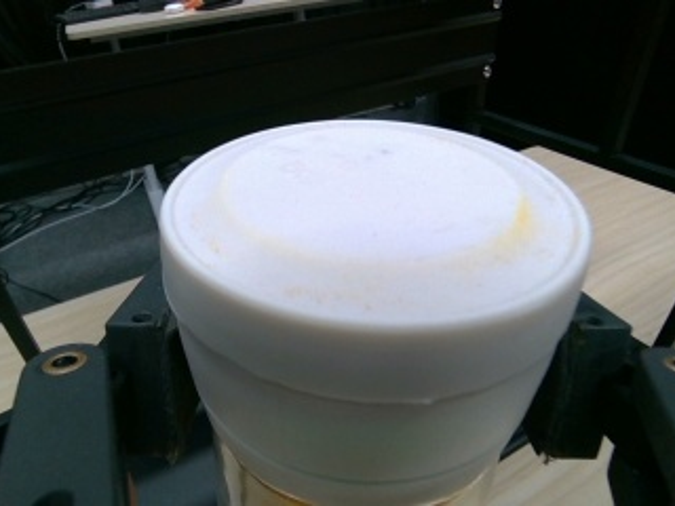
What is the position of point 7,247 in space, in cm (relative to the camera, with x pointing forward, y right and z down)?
(160.2, -122.4, -2.0)

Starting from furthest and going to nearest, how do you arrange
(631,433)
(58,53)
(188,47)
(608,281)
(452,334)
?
(58,53) > (608,281) > (188,47) > (631,433) > (452,334)

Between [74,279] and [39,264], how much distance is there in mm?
197

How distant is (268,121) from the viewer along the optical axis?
282mm

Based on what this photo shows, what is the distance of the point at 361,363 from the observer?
0.05 m

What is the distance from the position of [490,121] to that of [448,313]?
1.165 ft

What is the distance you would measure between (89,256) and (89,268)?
3.25 inches

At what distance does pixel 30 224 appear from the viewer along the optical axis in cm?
174.2

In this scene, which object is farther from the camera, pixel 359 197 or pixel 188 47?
pixel 188 47

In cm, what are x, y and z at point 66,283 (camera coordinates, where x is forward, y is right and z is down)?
(143.0, -88.6, 10.0)

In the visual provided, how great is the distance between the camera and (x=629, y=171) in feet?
0.95

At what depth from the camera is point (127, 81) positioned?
226 millimetres

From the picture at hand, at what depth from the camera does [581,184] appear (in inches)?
21.53

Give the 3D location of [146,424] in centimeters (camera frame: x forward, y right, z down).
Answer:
(7.2, -3.1, 2.8)

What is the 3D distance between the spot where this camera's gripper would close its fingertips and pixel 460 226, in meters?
0.06

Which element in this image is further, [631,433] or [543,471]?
[543,471]

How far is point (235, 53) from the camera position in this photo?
250 mm

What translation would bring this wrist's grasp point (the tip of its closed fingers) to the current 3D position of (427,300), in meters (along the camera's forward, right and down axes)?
(-0.064, 0.008, -0.003)

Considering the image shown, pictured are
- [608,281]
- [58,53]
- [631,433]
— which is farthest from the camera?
[58,53]

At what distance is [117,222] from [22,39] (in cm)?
73.1

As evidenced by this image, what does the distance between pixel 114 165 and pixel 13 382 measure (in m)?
0.20

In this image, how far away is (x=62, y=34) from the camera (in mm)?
1365

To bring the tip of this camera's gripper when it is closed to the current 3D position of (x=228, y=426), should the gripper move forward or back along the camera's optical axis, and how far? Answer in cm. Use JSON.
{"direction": "back", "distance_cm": 4.9}

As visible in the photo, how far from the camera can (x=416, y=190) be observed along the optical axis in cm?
6.7

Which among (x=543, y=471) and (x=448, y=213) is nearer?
(x=448, y=213)

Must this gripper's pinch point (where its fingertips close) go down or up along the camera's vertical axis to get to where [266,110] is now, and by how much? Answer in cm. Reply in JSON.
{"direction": "up", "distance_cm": 9.5}

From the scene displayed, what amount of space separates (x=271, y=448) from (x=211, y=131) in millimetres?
235
